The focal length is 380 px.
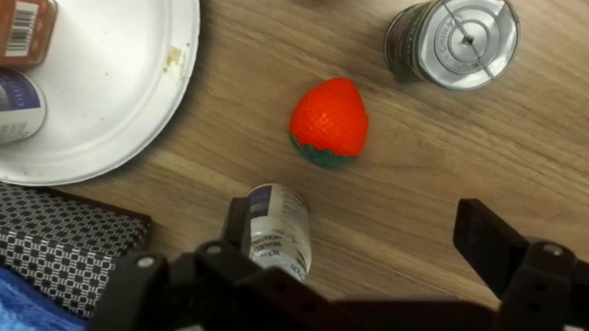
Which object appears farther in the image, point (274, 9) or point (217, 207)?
point (217, 207)

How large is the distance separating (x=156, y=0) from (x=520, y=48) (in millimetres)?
219

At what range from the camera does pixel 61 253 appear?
0.207 meters

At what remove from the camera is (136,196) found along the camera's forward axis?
0.861 ft

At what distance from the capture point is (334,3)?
0.228 m

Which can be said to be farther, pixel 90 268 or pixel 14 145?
pixel 14 145

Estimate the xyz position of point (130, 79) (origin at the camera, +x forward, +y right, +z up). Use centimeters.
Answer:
(23.7, -10.3, 5.4)

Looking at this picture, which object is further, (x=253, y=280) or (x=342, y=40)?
(x=342, y=40)

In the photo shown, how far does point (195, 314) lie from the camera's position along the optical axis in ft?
0.375

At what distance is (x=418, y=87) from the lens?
0.242m

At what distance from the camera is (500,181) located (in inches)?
10.28

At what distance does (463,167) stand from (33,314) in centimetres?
26.8

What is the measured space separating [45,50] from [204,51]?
0.097m

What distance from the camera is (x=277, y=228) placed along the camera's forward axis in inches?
7.83

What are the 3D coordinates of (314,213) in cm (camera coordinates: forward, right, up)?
(26.8, 1.4, -3.3)

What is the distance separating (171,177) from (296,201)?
8.8 centimetres

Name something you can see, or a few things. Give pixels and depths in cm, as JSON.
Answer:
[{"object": "black patterned box", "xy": [44, 230], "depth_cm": 21.1}, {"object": "red strawberry", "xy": [330, 116], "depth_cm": 20.7}]

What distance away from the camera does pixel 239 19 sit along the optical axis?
230mm
